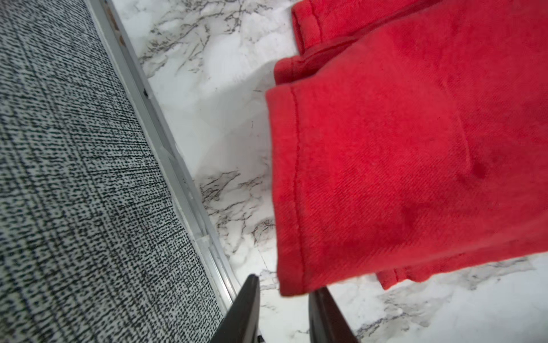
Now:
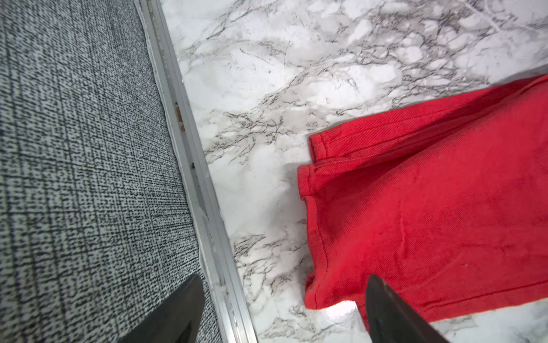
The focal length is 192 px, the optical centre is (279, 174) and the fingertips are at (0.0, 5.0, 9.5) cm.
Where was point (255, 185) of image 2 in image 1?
[218, 103]
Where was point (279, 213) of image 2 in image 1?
[255, 140]
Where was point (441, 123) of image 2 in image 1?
out of view
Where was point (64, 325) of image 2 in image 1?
out of view
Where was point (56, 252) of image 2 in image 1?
out of view
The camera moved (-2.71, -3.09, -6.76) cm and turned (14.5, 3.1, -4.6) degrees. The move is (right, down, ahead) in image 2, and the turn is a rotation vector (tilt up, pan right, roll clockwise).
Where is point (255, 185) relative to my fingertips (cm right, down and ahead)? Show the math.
Same point in image 1: (218, 103)
Lens distortion: small
Without the rotation = (218, 103) rotated by (-14.5, -3.1, 4.6) degrees = (214, 149)
Parallax in x = 214 - 255 = -41 px
Pixels from centre = 214 - 279 = -65 px
Depth = (focal length · move right - pixels from centre · move ahead) / parallax = (192 · (-2.71) - (-65) · (-6.76)) / (-41) = (-520.32 - 439.4) / (-41) = -959.72 / (-41) = 23.4 cm
Right of the camera = (x - centre x) · depth / focal length = (255 - 279) · 23.4 / 192 = -2.9 cm
Down from the camera = (y - centre y) · depth / focal length = (185 - 174) · 23.4 / 192 = 1.3 cm
Offset = (right, down, depth) - fingertips = (-2.9, 1.3, 23.4) - (0.0, 5.0, 9.5) = (-2.9, -3.7, 13.9) cm
If I closed now, would that point be between the fingertips? no
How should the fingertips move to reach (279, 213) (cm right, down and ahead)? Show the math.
Same point in image 1: (255, 140)
Lens distortion: small
Without the rotation = (255, 140) rotated by (-14.5, -3.1, 4.6) degrees = (246, 187)
Parallax in x = 246 - 279 = -33 px
Pixels from centre = 246 - 279 = -33 px
Depth = (focal length · move right - pixels from centre · move ahead) / parallax = (192 · (-2.71) - (-33) · (-6.76)) / (-33) = (-520.32 - 223.08) / (-33) = -743.4 / (-33) = 22.5 cm
Right of the camera ≈ 0.0 cm
Down from the camera ≈ 4.3 cm
Offset = (right, down, depth) - fingertips = (0.0, 4.3, 22.5) - (0.0, 5.0, 9.5) = (0.0, -0.7, 13.0) cm
If I closed now, would that point be between the fingertips? no
